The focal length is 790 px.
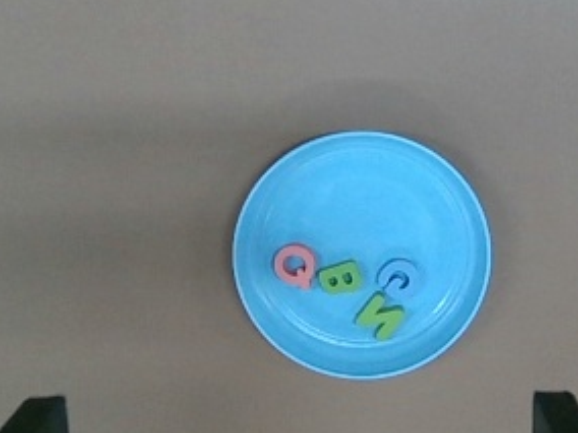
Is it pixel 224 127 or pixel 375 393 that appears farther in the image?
pixel 375 393

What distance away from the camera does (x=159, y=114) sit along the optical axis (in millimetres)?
618

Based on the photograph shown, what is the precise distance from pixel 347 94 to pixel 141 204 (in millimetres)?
185

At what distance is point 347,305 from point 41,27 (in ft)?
1.057

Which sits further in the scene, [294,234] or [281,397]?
[281,397]

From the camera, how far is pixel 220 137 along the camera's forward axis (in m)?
0.619

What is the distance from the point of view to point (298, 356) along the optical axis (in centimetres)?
63.8

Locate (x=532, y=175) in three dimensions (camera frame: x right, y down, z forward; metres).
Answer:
(0.191, -0.032, 0.605)

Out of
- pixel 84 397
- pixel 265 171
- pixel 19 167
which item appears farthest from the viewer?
pixel 84 397

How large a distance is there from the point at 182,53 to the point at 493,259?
11.54 inches

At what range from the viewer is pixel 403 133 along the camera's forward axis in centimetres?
60.5

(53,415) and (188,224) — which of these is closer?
(53,415)

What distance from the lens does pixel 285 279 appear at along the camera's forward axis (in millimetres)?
635

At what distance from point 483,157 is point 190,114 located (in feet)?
0.756

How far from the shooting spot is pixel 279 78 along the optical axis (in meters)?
0.602

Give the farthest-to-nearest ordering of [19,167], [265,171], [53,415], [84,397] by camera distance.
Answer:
1. [84,397]
2. [19,167]
3. [265,171]
4. [53,415]

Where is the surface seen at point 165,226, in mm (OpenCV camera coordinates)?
(-97, 6, 642)

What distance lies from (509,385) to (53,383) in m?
0.376

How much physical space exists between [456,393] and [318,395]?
114 millimetres

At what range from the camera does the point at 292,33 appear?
0.592 meters

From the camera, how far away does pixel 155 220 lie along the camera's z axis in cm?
64.1

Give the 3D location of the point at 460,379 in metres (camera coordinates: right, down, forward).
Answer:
(0.142, 0.132, 0.656)

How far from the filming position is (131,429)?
692 millimetres
